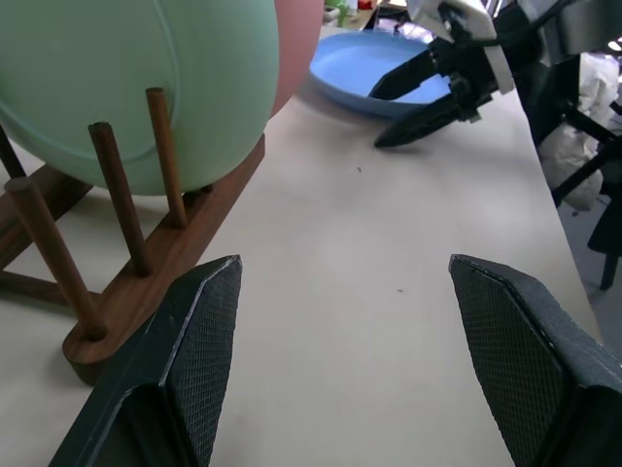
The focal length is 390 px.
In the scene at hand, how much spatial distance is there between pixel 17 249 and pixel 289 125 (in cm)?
24.3

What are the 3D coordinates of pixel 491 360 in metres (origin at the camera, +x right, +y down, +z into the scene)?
(0.038, 0.027, 0.081)

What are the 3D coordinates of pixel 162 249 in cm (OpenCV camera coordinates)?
(-8.3, 0.8, 21.5)

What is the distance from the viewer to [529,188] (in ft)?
1.092

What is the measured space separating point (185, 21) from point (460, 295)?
0.150 meters

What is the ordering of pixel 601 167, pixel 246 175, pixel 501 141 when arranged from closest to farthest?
pixel 246 175, pixel 501 141, pixel 601 167

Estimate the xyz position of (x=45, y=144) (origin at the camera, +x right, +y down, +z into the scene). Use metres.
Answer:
(-0.152, -0.052, 0.216)

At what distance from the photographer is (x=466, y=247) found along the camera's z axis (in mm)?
265

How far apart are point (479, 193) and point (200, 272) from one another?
0.289 m

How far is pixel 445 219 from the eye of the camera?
11.31 inches

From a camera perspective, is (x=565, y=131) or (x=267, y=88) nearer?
(x=267, y=88)

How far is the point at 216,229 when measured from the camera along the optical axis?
0.835ft

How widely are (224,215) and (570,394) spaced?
23.2 centimetres

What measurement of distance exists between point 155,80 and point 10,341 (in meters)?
0.144

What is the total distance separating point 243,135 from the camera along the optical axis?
0.669 feet

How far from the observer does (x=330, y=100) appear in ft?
1.374

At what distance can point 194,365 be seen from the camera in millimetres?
68

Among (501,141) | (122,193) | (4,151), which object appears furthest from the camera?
(501,141)

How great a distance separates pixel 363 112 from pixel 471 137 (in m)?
0.114

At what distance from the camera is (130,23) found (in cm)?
16.2

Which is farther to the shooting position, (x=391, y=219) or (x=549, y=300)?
(x=391, y=219)

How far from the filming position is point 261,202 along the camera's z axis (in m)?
0.282

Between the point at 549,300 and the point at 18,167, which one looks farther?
the point at 18,167
